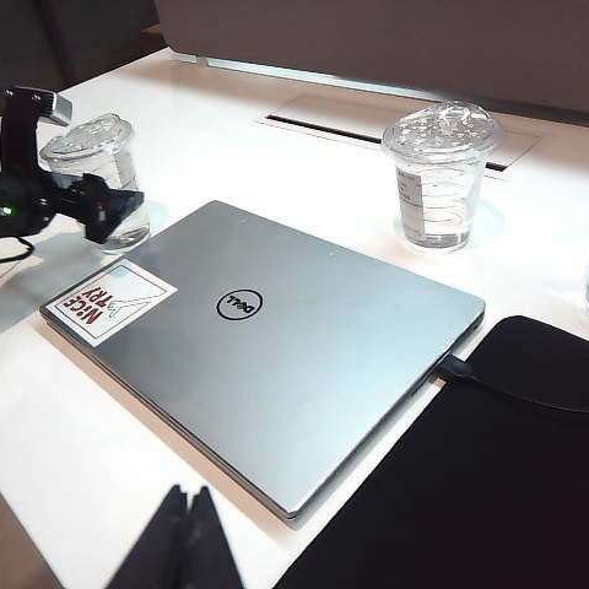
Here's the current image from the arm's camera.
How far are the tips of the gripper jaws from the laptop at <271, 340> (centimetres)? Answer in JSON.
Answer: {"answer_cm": 34.2}
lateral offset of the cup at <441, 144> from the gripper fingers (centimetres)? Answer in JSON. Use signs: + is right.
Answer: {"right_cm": 16.0}
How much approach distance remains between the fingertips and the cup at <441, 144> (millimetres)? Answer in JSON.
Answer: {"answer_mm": 393}
